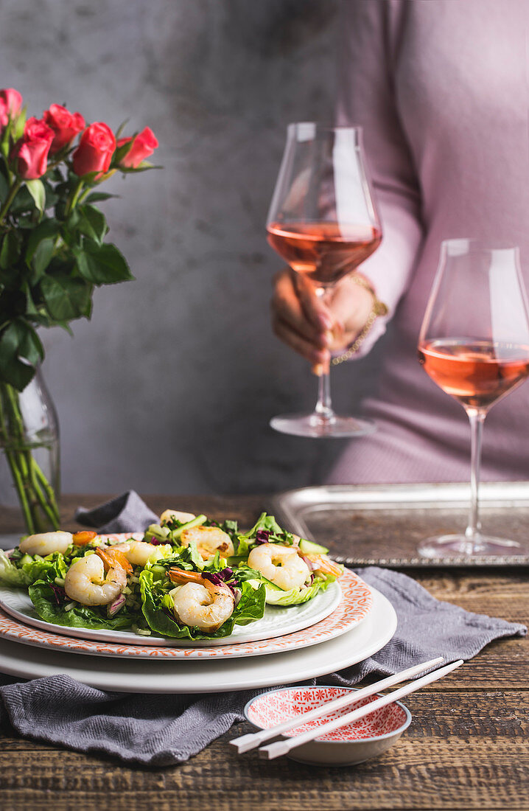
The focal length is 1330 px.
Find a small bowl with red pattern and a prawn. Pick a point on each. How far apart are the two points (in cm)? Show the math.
Small bowl with red pattern: at (338, 739), depth ≈ 74.2 cm
Prawn: at (200, 601), depth ≈ 78.7 cm
Offset across the image ≈ 10.6 cm
Depth offset = 78.7 - 74.2 = 4.5 cm
Total distance = sqrt(offset across the image^2 + depth offset^2) = sqrt(10.6^2 + 4.5^2) = 11.5 cm
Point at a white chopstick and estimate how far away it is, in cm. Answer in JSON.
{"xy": [327, 706], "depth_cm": 74.3}
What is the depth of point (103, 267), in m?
1.09
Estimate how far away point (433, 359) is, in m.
1.08
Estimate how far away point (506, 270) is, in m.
1.04
